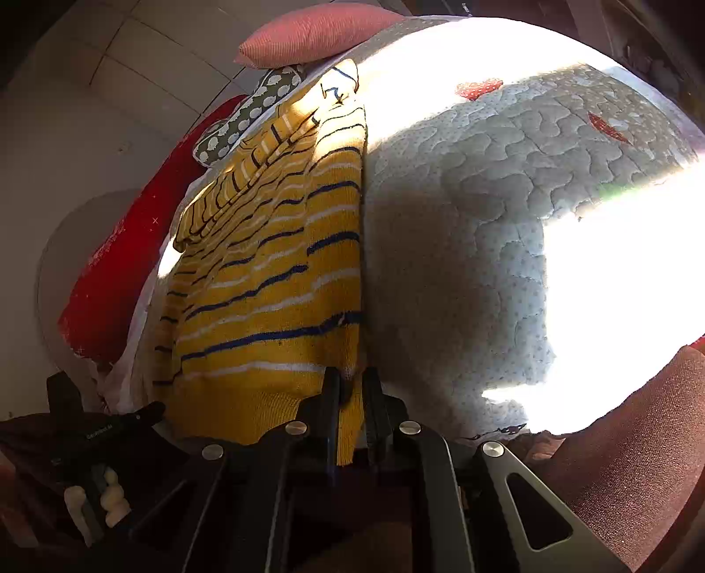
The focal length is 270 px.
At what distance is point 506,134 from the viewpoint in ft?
0.389

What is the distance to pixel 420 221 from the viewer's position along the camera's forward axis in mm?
133

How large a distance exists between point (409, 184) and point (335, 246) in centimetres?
6.0

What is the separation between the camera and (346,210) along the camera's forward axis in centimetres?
15.4

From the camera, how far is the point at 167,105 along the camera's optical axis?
1440 mm

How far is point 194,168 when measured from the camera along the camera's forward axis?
78.1cm

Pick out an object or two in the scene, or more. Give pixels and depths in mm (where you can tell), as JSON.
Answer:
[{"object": "blanket", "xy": [463, 246], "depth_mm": 114}, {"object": "spotted grey cushion", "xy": [246, 115], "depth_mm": 598}, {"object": "sweater", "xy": [272, 283]}, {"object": "red cushion", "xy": [118, 272], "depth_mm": 647}]

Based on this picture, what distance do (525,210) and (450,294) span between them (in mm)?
54

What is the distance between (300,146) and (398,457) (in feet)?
0.992

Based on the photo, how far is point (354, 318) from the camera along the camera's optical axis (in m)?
0.129

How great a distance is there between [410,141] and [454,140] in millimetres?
39

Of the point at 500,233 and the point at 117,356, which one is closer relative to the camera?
the point at 500,233

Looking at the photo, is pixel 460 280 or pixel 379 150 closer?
pixel 460 280

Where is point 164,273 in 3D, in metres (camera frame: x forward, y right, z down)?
(0.535, -0.433, -0.067)

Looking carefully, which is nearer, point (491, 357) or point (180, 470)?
point (180, 470)

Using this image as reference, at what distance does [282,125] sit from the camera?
0.291 meters

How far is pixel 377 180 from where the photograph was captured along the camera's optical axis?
0.571 ft

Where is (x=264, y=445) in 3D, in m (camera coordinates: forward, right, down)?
(0.067, -0.024, 0.041)
